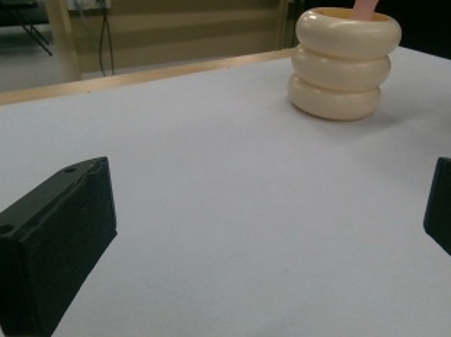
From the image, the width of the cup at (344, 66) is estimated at 4 in.
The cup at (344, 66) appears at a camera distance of 12 in.
